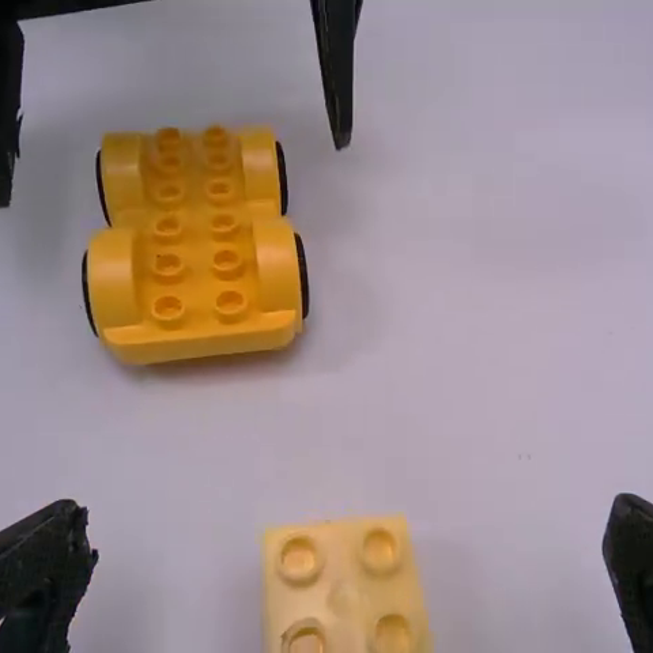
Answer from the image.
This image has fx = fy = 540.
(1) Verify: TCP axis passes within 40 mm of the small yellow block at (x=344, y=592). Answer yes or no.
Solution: yes
